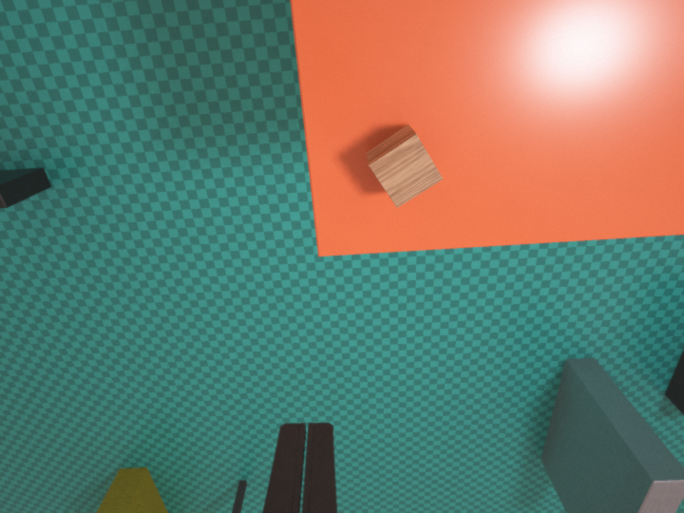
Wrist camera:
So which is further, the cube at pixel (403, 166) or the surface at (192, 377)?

surface at (192, 377)

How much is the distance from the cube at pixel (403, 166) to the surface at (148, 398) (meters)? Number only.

2.00

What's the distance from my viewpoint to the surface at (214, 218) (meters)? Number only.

1.49

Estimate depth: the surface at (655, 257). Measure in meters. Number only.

1.56

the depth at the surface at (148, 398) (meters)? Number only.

1.93

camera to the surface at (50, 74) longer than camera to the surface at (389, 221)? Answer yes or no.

yes

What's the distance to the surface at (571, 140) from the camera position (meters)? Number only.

0.43

